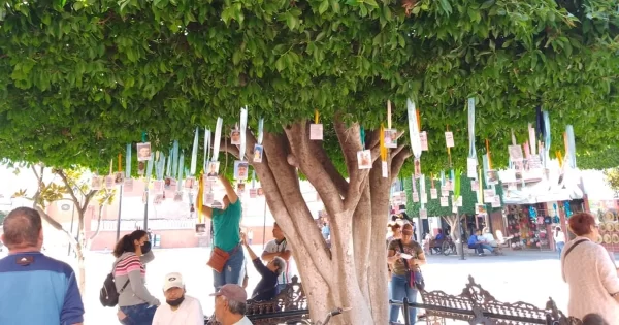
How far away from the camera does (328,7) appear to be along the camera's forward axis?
8.83 feet

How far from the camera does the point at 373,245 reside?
209 inches

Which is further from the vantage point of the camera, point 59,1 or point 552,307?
point 552,307

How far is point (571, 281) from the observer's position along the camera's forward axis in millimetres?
3900

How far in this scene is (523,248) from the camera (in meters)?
23.4

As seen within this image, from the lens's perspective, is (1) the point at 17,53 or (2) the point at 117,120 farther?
(2) the point at 117,120

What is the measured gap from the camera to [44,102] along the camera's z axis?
351 centimetres

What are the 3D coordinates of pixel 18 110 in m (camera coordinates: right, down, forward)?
(-2.36, -0.42, 3.57)

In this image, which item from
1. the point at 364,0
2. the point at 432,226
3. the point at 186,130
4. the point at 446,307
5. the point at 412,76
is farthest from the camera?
the point at 432,226

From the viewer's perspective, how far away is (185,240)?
43.0 metres

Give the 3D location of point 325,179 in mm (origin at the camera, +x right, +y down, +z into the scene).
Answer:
(178, 184, 4914)

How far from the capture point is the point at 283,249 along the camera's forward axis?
641cm

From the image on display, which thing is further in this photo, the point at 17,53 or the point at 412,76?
the point at 412,76

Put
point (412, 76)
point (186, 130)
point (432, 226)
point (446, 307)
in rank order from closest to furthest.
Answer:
point (412, 76)
point (186, 130)
point (446, 307)
point (432, 226)

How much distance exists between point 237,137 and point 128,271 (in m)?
1.67

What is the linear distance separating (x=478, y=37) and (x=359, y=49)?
89 cm

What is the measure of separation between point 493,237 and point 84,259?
22206 mm

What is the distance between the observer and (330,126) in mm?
6262

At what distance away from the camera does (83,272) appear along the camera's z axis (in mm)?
7156

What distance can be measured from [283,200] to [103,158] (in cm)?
244

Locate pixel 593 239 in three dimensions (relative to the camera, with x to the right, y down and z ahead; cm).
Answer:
(259, 71, 402)

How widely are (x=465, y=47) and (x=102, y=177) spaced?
5.25 metres

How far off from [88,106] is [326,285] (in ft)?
9.68
